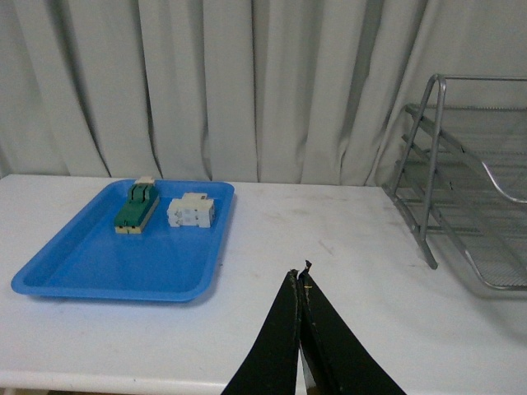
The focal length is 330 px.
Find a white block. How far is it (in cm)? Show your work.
Position in the image: (191, 211)
Edge pixels: (167, 210), (214, 210)
Size in the image = 214 - 167 = 47 px
Actual size ≈ 8.2 cm
Depth = focal length · actual size / size in the image = 330 · 8.2 / 47 = 57.6 cm
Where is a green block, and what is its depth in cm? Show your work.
Position in the image: (137, 210)
Edge pixels: (125, 201), (151, 214)
Size in the image = √((151 - 125)² + (214 - 201)²) = 29 px
Actual size ≈ 5.4 cm
Depth = focal length · actual size / size in the image = 330 · 5.4 / 29 = 61.4 cm
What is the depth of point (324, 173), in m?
0.724
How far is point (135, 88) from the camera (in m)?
0.637
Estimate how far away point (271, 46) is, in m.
0.570
